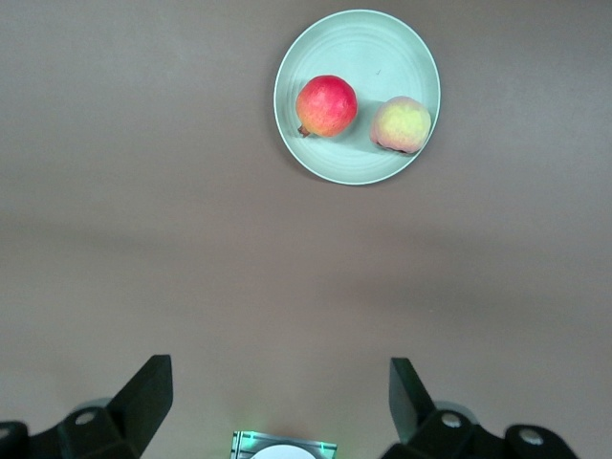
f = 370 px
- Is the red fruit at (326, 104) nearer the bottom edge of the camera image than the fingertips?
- No.
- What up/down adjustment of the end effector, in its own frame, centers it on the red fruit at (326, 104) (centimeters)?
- Up 18.0 centimeters.
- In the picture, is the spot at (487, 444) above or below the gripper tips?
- Below.
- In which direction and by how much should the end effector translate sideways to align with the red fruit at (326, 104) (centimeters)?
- Right 3.6 centimeters.
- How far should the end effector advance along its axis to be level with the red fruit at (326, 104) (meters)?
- ~0.314 meters.
